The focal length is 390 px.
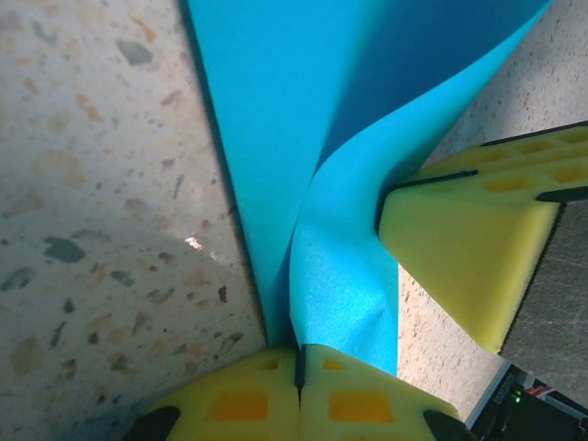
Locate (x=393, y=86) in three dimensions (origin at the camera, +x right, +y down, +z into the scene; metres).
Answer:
(0.022, -0.030, 0.086)

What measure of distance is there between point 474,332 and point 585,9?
201mm

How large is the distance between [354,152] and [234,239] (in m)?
0.032

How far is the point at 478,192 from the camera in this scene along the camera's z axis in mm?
83

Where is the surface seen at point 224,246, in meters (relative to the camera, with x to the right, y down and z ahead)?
(-0.012, 0.005, 0.069)

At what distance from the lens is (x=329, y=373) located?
0.074 meters

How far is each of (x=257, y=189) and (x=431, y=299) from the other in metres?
0.116

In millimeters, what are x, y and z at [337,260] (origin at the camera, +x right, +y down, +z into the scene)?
(10, 9, 91)

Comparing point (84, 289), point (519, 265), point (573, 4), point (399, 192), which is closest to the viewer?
point (84, 289)

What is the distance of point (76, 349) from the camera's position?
0.054 metres

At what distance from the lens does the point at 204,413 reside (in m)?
0.062

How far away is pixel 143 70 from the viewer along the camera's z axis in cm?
5.0

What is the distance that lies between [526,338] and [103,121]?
87mm

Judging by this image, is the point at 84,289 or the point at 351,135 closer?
the point at 84,289

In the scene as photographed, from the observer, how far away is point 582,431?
345mm

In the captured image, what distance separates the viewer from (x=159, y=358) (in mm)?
65

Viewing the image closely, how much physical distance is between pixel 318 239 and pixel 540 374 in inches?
2.18

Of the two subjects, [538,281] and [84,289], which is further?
[538,281]

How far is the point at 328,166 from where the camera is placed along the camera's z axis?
79 mm

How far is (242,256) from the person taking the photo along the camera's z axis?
72 millimetres

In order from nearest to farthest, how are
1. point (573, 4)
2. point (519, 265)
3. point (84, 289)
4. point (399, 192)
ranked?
1. point (84, 289)
2. point (519, 265)
3. point (399, 192)
4. point (573, 4)

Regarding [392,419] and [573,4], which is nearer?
[392,419]
